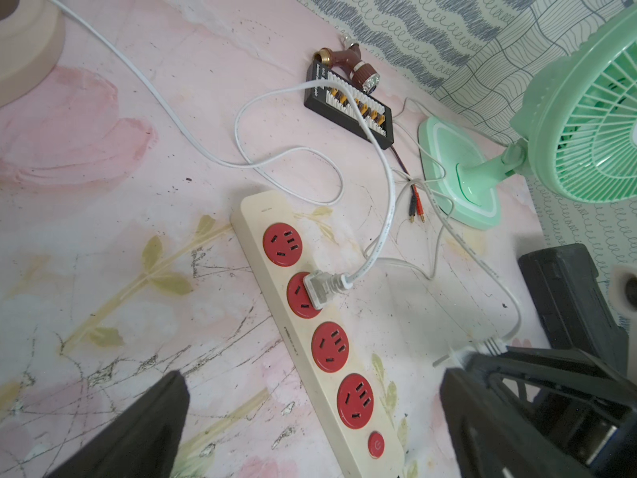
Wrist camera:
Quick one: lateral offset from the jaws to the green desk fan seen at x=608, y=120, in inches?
right by 12.4 in
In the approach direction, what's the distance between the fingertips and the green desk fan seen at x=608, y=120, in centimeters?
about 24.4 cm
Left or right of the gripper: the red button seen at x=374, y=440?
right
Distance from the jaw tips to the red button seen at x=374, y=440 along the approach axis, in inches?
about 2.4 in
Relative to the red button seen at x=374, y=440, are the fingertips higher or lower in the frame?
higher
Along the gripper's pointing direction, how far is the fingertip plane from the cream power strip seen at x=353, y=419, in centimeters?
about 6.6 cm
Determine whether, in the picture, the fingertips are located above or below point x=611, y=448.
above
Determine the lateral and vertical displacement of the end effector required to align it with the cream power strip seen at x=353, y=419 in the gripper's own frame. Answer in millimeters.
right by 30 mm; down by 133 mm
